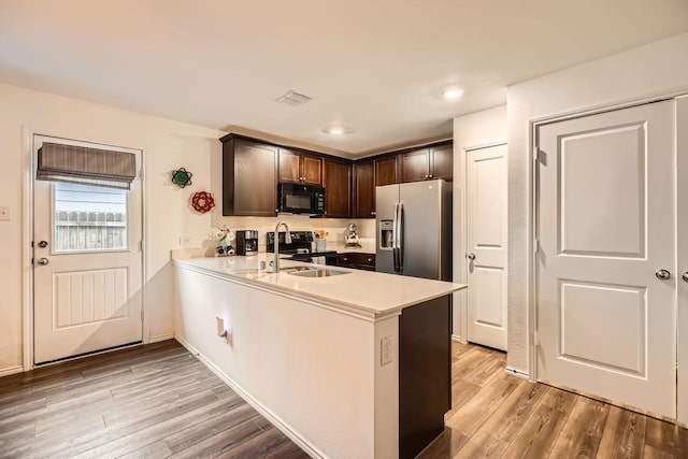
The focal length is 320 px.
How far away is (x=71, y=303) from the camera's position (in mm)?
2963

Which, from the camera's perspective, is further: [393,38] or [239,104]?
[239,104]

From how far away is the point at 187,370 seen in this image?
276cm

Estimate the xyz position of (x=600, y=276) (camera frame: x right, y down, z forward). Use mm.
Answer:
(1774, 327, 2223)

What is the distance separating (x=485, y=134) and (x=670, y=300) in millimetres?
1915

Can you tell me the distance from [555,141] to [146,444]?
333 cm

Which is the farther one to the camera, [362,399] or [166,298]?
[166,298]

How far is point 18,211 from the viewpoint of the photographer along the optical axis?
269 cm

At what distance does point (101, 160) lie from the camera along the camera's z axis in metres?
3.02

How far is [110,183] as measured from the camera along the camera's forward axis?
309 centimetres

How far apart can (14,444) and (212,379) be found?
1115 mm

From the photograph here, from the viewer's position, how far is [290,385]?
6.20ft

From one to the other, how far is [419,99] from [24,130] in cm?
339

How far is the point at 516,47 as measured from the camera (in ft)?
6.80

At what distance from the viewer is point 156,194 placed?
3406 mm

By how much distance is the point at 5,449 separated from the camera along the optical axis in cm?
178

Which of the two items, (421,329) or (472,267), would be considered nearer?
(421,329)

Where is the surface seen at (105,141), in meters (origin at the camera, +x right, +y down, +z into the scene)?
(-2.30, -0.85, 3.10)

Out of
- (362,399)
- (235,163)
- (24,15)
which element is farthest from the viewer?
(235,163)

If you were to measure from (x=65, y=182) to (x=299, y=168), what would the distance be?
8.00 feet

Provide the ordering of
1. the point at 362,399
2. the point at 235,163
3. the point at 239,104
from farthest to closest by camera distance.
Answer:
1. the point at 235,163
2. the point at 239,104
3. the point at 362,399

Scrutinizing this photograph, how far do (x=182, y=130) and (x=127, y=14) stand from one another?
1933 mm

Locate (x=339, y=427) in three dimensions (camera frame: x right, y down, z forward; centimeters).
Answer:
(-2, 97, 158)
